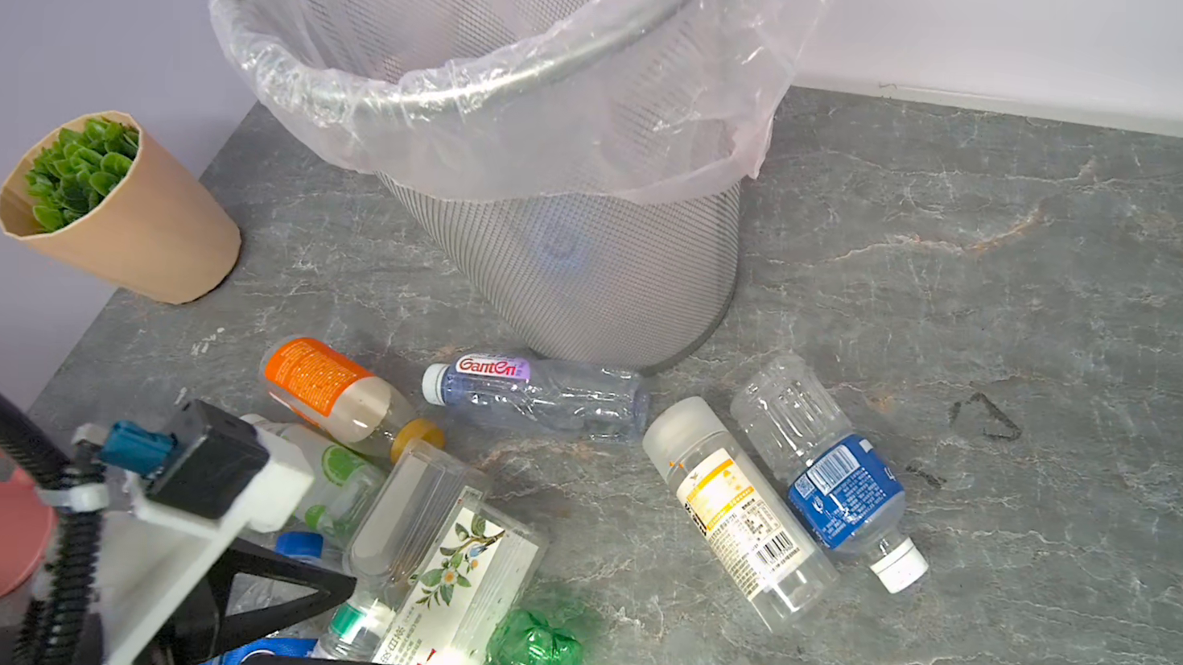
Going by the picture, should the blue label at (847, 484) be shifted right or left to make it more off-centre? Right
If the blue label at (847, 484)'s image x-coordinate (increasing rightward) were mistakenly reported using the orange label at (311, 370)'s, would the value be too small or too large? Too small
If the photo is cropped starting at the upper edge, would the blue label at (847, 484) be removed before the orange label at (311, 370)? No
